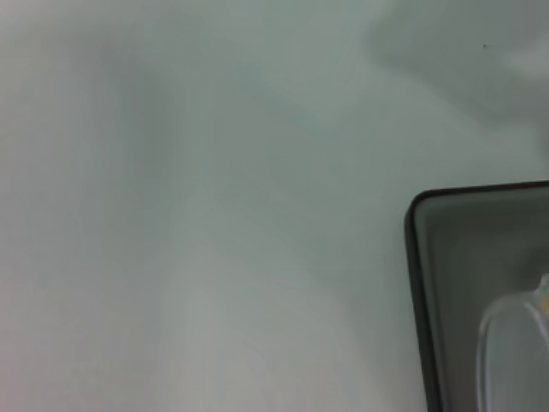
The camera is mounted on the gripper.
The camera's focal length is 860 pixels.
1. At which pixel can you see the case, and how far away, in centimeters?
column 442, row 286, 26.4 centimeters
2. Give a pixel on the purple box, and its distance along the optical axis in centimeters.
The camera can't see the purple box from here.
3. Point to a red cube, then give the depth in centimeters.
I can't find the red cube in this picture.
